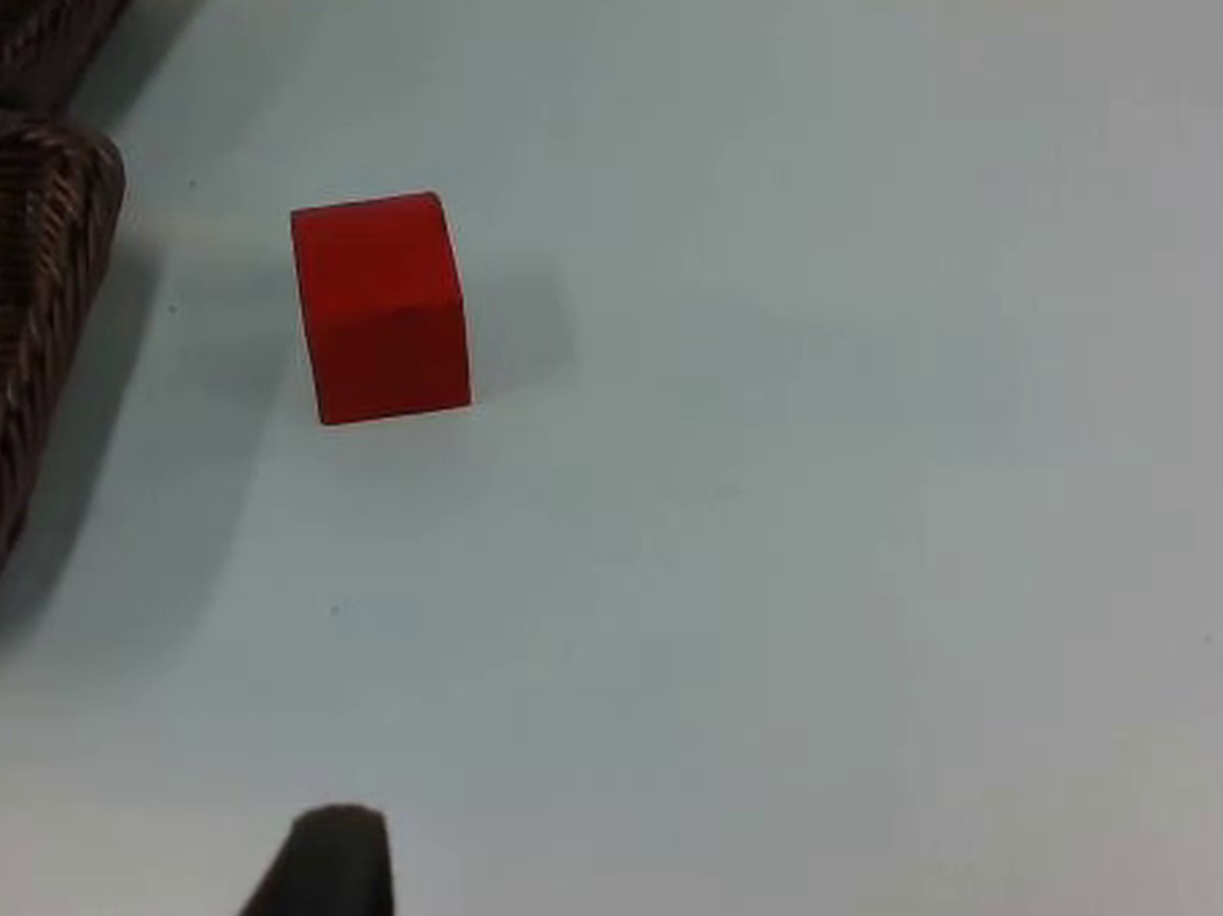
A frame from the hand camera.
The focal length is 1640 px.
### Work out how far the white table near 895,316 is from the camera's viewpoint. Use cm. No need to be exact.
53 cm

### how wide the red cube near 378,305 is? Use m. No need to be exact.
0.05 m

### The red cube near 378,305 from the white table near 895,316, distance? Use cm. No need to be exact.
17 cm

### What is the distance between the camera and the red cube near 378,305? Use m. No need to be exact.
0.48 m

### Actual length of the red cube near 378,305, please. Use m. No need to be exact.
0.07 m

